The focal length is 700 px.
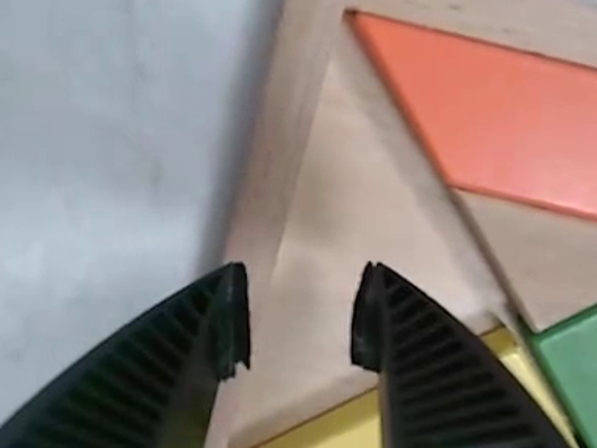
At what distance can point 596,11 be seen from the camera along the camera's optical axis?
0.114 meters

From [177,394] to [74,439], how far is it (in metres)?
0.015

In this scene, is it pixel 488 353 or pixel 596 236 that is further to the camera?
pixel 596 236

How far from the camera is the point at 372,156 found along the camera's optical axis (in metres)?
0.128

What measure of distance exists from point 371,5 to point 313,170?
3.2cm

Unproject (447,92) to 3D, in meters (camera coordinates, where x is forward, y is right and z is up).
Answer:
(0.117, 0.025, 0.022)

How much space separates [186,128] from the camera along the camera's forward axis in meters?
0.130

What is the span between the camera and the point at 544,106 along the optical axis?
118 millimetres

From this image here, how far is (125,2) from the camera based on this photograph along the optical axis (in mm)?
121

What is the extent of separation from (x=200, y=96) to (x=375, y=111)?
1.26 inches

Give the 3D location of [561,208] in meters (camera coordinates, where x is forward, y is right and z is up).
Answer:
(0.123, 0.045, 0.003)

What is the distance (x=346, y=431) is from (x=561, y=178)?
64 mm

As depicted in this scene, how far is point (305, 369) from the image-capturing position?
0.473ft

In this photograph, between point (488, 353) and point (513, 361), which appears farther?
point (513, 361)

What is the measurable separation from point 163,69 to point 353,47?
1.36 inches

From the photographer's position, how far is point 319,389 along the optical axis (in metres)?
0.146

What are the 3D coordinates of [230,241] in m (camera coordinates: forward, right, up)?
(0.133, -0.013, -0.003)

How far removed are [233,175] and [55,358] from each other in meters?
0.055

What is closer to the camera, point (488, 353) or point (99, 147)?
point (488, 353)

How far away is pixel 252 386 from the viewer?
0.478ft

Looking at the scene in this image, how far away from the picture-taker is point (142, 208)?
0.135 m
